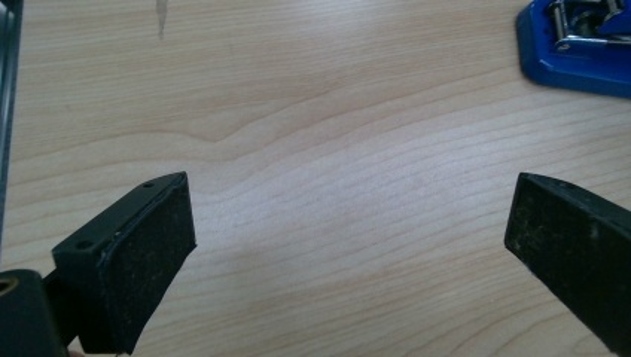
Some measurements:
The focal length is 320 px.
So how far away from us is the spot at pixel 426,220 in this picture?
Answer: It's roughly 13.7 cm from the lens.
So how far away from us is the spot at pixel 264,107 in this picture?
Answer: It's roughly 15.4 cm from the lens.
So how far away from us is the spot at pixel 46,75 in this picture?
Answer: It's roughly 15.8 cm from the lens.
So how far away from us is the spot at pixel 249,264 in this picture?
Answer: It's roughly 13.0 cm from the lens.
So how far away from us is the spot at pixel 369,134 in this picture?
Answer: It's roughly 15.0 cm from the lens.
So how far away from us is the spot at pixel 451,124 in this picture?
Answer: It's roughly 15.3 cm from the lens.
